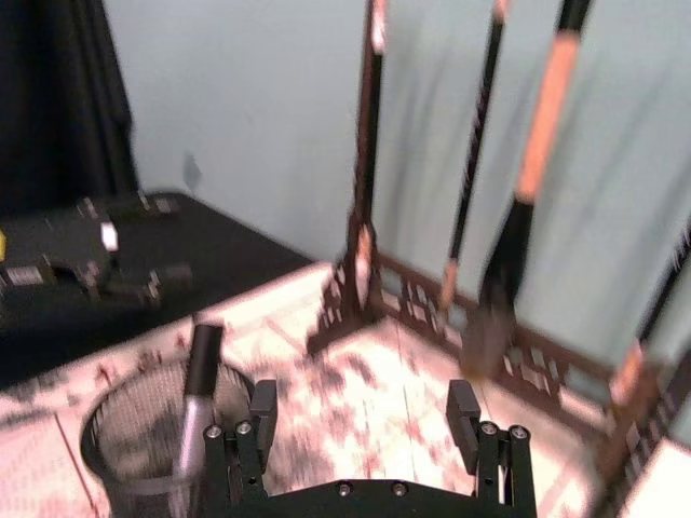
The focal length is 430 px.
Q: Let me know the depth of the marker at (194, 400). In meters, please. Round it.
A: around 0.24 m
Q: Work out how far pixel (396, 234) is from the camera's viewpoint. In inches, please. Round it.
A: around 19 in
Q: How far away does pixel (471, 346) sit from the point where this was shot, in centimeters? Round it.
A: around 29 cm
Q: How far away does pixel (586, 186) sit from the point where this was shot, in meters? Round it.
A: around 0.33 m
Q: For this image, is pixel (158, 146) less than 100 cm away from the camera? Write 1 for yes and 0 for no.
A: 1
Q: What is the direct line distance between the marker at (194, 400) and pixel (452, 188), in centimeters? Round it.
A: around 30 cm
